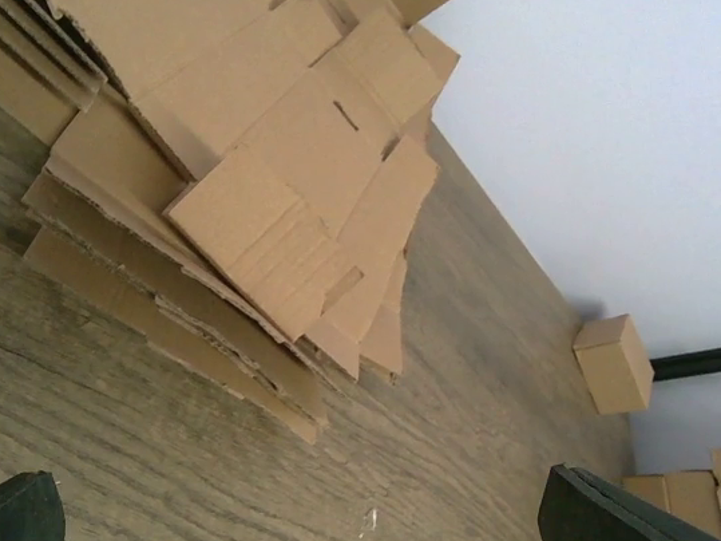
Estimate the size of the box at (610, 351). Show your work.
True size ≈ 13.6 cm
Opposite edges: (598, 320), (632, 410)
Size in the image = √((632 − 598)² + (410 − 320)²) = 96 px
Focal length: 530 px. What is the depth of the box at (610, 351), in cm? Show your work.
Depth = focal length × true size / size in the image = 530 × 13.6 / 96 = 75.1 cm
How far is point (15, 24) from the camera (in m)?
0.212
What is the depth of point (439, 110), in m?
0.610
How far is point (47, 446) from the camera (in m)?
0.207
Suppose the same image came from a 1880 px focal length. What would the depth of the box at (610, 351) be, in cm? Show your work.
Depth = focal length × true size / size in the image = 1880 × 13.6 / 96 = 266.3 cm
